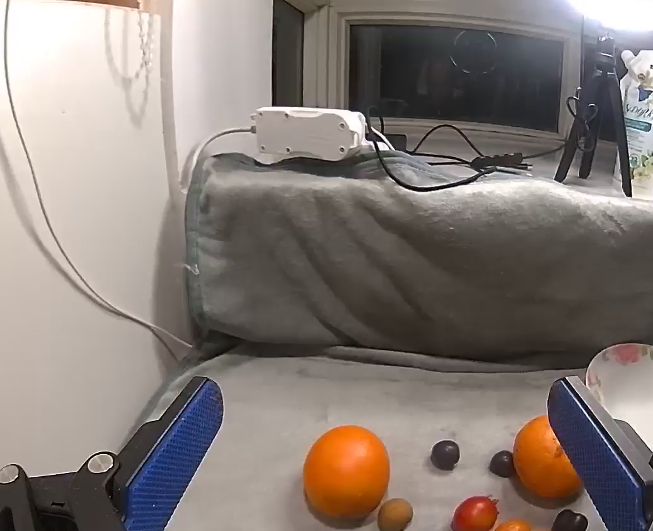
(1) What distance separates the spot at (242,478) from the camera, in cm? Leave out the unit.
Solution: 28.5
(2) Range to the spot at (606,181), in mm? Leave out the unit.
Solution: 445
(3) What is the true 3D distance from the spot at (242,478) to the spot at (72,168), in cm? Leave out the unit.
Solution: 28.6
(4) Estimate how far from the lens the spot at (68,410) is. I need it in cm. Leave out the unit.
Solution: 25.0
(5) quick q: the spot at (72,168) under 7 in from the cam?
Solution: No
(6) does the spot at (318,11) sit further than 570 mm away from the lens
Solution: Yes
